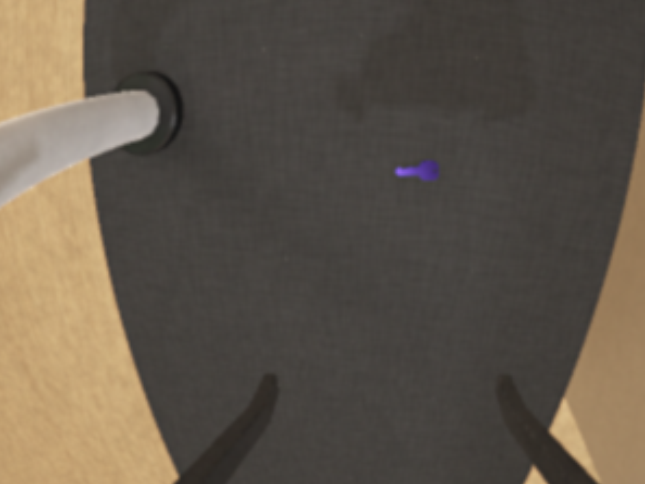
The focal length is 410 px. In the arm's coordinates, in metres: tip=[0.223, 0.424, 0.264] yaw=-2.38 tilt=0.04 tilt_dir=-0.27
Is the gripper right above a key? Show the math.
Key: pixel (424, 170)
Where the gripper would land: (393, 198)
Gap right in the image ≈ 0.030 m
Gap up in the image ≈ 0.030 m
Image right, in the arm's axes = (cos(yaw), sin(yaw)) = (cos(-2.38), sin(-2.38)) = (-0.724, -0.690)
Image up, in the arm's axes = (-sin(yaw), cos(yaw)) = (0.690, -0.724)
Move = gap right × image right + gap up × image up = 0.030 × (-0.724, -0.690) + 0.030 × (0.690, -0.724) = (-0.001, -0.042) m
Target = tip + move = (0.223, 0.424) + (-0.001, -0.042) = (0.222, 0.382) m
Length of the move = √((-0.001)² + (-0.042)²) = 0.042 m
Lined up (within 0.02 m)? 0.042 ≥ 0.02, so no
